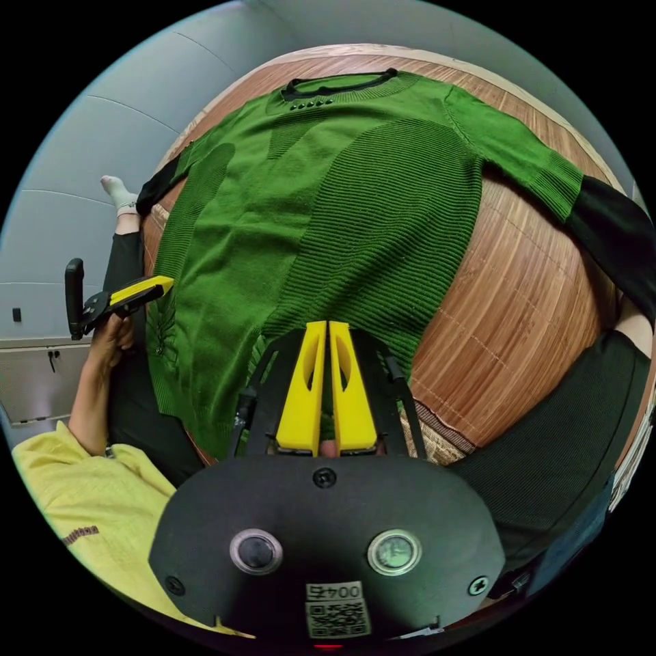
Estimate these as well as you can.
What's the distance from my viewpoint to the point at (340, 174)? about 187 mm
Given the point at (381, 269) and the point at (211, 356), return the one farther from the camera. the point at (211, 356)
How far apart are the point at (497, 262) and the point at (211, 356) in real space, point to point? about 372 mm
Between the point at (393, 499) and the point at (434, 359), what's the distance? about 161 mm
